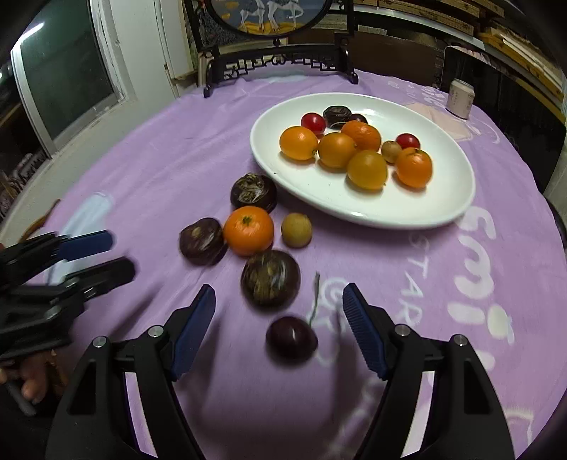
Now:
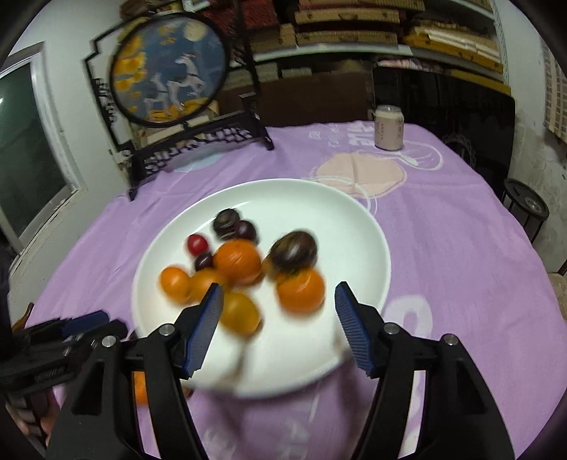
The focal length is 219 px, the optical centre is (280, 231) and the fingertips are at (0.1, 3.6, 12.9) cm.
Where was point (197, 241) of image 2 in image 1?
[316, 119]
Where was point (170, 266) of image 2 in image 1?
[296, 126]
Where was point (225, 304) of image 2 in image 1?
[360, 159]
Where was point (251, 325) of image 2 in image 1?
[378, 182]
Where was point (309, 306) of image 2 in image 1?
[419, 184]
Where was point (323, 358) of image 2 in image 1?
[434, 215]
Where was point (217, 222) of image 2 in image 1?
[329, 112]
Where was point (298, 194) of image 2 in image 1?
[396, 114]
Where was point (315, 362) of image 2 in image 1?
[429, 216]
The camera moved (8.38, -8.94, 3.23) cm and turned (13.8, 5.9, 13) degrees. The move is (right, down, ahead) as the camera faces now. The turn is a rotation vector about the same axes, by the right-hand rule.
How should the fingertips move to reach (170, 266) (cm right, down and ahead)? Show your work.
Match in image 1: (296, 126)
Lens distortion: too large to triangulate
Depth: about 19.3 cm
Right of the camera: about -10.8 cm
Down from the camera: about 3.5 cm
Offset = (right, down, depth) - fingertips = (-10.8, 3.5, 19.3) - (0.1, 3.6, 12.9) = (-10.9, -0.1, 6.4) cm
Between the fingers? no
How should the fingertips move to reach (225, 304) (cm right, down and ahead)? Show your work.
Match in image 1: (360, 159)
Lens distortion: too large to triangulate
Depth: about 15.5 cm
Right of the camera: about -4.2 cm
Down from the camera: about 5.6 cm
Offset = (right, down, depth) - fingertips = (-4.2, 5.6, 15.5) - (0.1, 3.6, 12.9) = (-4.3, 2.0, 2.6) cm
Between the fingers? no
